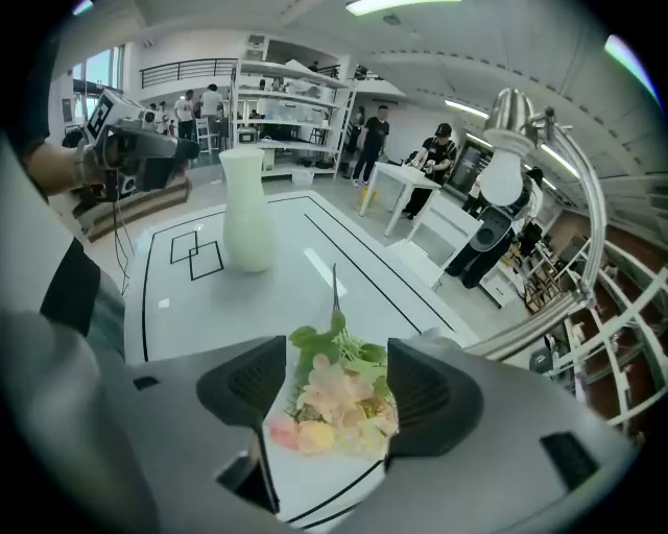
Question: Could you check if the spot at pixel (309, 322) is closer to the camera than 50cm?
A. No
B. Yes
Answer: B

Question: From this vantage point, how far off is the spot at pixel (230, 294)?
A. 34.5cm
B. 24.4cm
Answer: B

Question: the camera and the spot at pixel (436, 270) more than 130cm apart?
A. Yes
B. No
Answer: B

Question: How far is the spot at pixel (378, 231) from me, looking through this camera?
A. 387.4cm
B. 208.8cm
C. 112.6cm
D. 718.7cm
Answer: B

Question: How far off is the spot at pixel (299, 169) from whoever took this picture?
A. 510.9cm
B. 255.2cm
C. 361.1cm
Answer: B

Question: How far are the spot at pixel (378, 231) and the spot at pixel (436, 270) from each other?
A. 64.7cm
B. 119.2cm
Answer: B

Question: Which one's nearer, the spot at pixel (311, 155) or the spot at pixel (255, 229)?
A. the spot at pixel (311, 155)
B. the spot at pixel (255, 229)
Answer: B

Question: How distant is the spot at pixel (299, 169) from the spot at pixel (230, 294)?
A. 293.6cm
B. 549.4cm
Answer: A

